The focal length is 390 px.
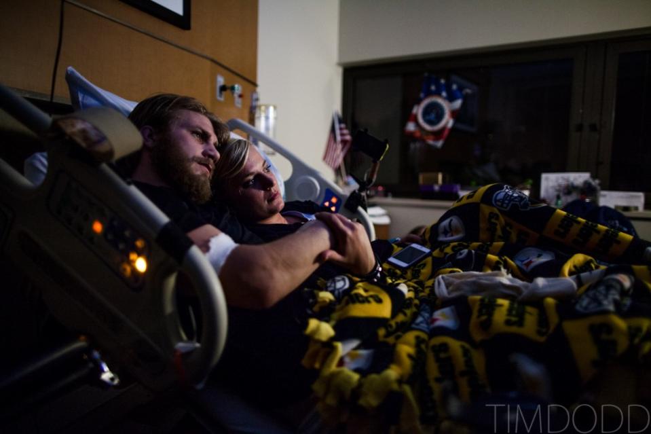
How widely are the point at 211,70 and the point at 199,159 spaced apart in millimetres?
1148

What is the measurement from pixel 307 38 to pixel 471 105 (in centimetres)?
150

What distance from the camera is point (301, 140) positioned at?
3086 millimetres

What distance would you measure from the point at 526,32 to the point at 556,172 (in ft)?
3.50

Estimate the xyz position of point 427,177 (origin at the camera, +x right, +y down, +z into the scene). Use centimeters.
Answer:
(85, -33, 325)

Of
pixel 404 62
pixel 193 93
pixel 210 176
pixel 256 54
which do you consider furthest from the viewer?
pixel 404 62

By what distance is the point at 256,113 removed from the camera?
91.1 inches

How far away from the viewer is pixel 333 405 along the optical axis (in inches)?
24.6

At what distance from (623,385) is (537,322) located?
0.45 ft

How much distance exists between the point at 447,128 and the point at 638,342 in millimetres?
2976

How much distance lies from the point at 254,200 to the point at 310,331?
61 cm

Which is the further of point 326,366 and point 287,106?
point 287,106

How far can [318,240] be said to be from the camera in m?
0.81

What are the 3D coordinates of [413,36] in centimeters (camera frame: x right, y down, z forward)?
(72, -149, 323)

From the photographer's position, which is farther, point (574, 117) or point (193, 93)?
point (574, 117)

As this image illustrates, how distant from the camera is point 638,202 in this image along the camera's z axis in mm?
2662

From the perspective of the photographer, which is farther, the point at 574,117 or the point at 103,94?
the point at 574,117

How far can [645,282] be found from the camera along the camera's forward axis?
75 cm

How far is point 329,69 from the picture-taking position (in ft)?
11.5

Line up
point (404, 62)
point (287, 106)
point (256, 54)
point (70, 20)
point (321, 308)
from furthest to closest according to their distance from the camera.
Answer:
1. point (404, 62)
2. point (287, 106)
3. point (256, 54)
4. point (70, 20)
5. point (321, 308)

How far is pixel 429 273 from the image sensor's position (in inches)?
44.3

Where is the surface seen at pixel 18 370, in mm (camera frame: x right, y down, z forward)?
(-512, 256, 652)

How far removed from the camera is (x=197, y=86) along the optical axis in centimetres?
188
